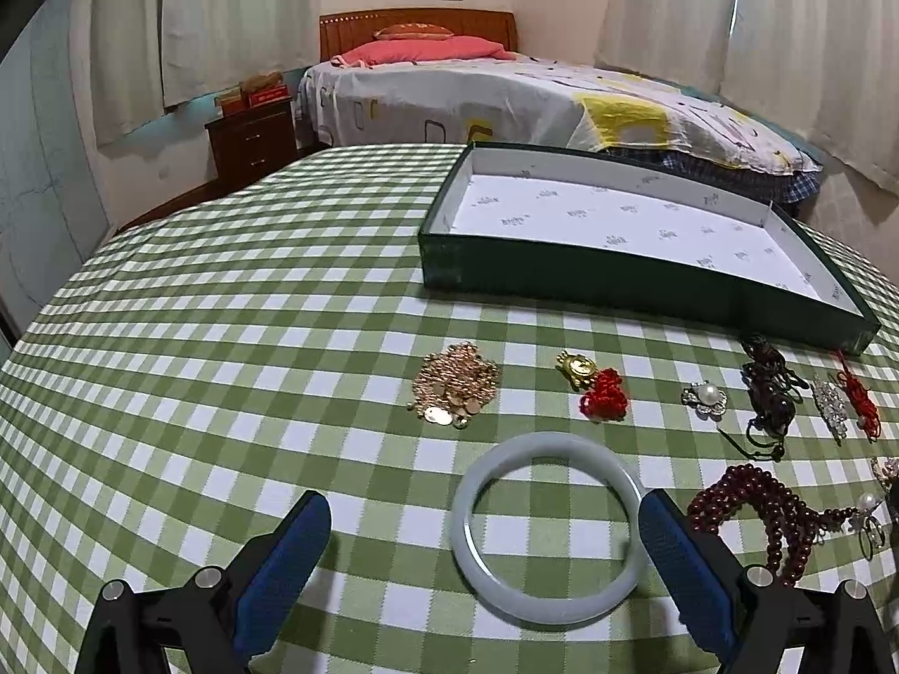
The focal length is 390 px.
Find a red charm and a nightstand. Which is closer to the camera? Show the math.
Red charm: pixel (607, 400), depth ≈ 15.3 cm
Nightstand: pixel (251, 142), depth ≈ 140.7 cm
Compare the depths: 15.3 < 140.7
Closer to the camera: red charm
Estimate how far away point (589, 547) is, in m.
0.121
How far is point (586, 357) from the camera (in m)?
0.179
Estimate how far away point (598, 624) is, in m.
0.103
